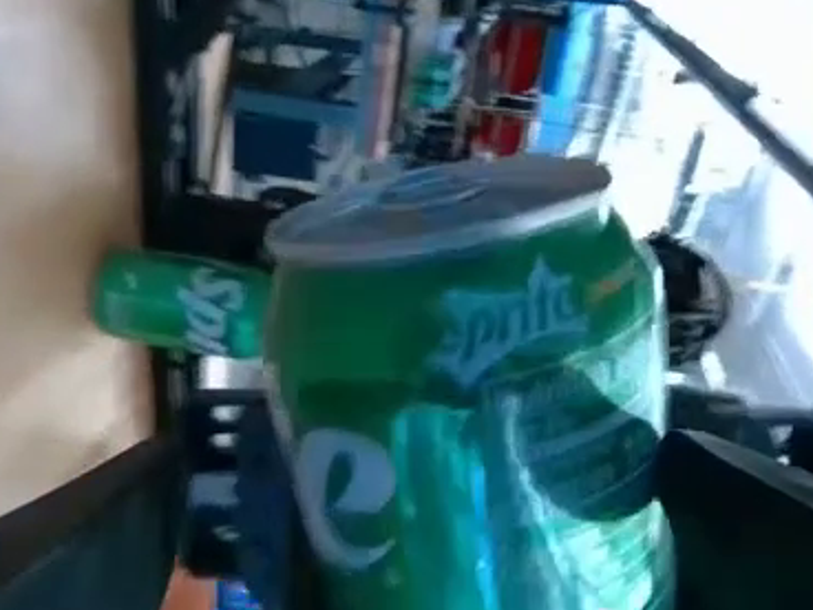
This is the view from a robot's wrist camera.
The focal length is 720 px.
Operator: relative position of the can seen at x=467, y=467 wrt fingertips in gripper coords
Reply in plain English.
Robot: Roughly 0.4 centimeters to the right, 1.0 centimeters up and 1.6 centimeters back.
